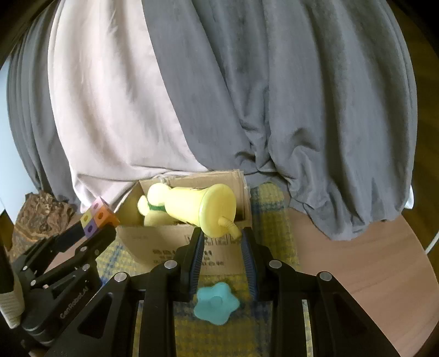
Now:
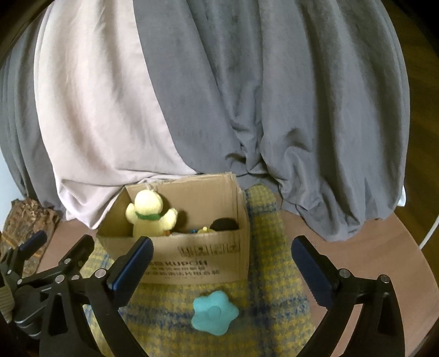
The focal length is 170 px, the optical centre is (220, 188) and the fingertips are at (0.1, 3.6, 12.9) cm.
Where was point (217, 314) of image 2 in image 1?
[218, 304]
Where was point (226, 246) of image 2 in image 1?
[229, 236]
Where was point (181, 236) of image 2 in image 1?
[188, 226]
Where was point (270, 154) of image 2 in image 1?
[277, 152]
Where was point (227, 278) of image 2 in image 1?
[231, 270]
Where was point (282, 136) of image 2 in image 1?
[289, 135]
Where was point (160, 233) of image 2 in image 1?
[170, 223]
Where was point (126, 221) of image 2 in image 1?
[137, 212]
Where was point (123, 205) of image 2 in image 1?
[136, 198]
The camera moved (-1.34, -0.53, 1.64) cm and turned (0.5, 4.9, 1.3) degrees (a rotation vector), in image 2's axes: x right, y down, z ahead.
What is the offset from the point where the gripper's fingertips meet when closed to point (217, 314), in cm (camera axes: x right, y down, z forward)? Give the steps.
In image 1: (218, 304)
Lens distortion: too large to triangulate
Depth by eye: about 21.2 cm
Right of the camera: about -0.6 cm
Down from the camera: about 19.6 cm
From the fingertips = (right, down, depth) - fingertips = (-0.6, 19.6, 21.2) - (0.1, 3.6, 12.9) = (-0.7, 16.0, 8.3) cm
Would closing now pinch that exact spot? no
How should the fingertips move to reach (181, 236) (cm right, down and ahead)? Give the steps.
In image 1: (188, 226)
Lens distortion: small
With the camera's turn undone = (188, 226) rotated by (-0.5, -4.9, -1.3) degrees = (173, 229)
Disparity in x = 173 - 181 = -8 px, too small to triangulate
Depth by eye: about 19.7 cm
Right of the camera: about -4.8 cm
Down from the camera: about 5.8 cm
From the fingertips = (right, down, depth) - fingertips = (-4.8, 5.8, 19.7) - (0.1, 3.6, 12.9) = (-4.9, 2.2, 6.8) cm
Would closing now pinch that exact spot? no
